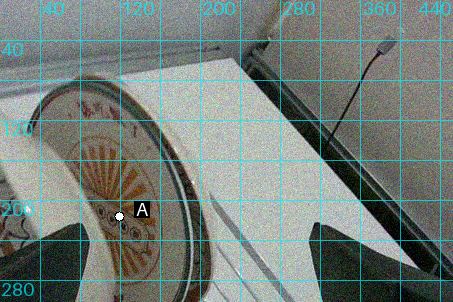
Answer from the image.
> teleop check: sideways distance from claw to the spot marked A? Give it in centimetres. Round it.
left: 6
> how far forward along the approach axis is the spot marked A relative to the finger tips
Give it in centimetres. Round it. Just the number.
9
